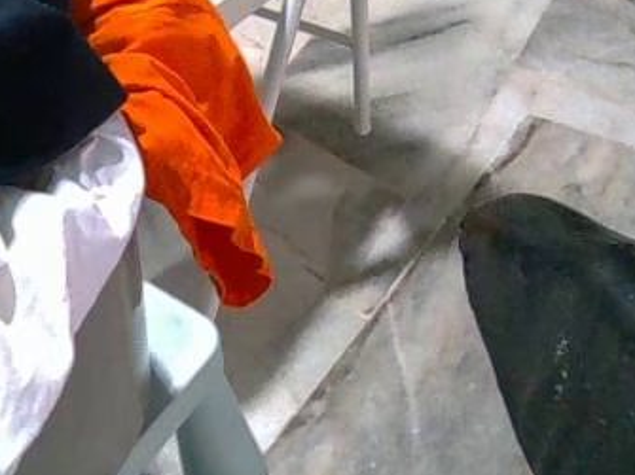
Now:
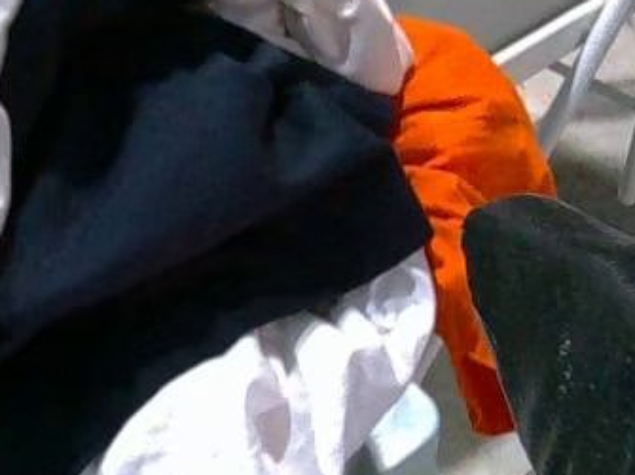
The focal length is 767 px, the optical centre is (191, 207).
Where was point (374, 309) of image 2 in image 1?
[87, 179]
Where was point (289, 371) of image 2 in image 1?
[8, 242]
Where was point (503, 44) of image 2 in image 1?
out of view
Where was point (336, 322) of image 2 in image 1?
[49, 192]
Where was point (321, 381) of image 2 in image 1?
[38, 239]
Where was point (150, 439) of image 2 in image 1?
out of view
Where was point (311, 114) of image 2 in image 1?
out of view
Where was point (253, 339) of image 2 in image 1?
out of view
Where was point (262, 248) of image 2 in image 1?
out of view
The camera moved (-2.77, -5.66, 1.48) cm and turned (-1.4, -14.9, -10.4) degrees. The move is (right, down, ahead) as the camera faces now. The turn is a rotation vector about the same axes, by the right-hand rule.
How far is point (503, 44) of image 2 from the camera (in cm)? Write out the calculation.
In image 1: out of view, so can't triangulate
Depth by eye ~ 63.9 cm
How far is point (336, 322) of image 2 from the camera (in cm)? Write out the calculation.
In image 1: (49, 192)
Lens distortion: small
With the camera's turn undone = (49, 192) rotated by (1.4, 14.9, 10.4) degrees = (256, 166)
Disparity in y = 166 - 322 = -156 px
Pixels from centre = 166 - 207 = -41 px
Depth = (focal length * move down - pixels from centre * move ahead) / disparity = (767 * (-5.66) - (-41) * 1.48) / (-156) = (-4341.22 - (-60.68)) / (-156) = -4280.54 / (-156) = 27.4 cm
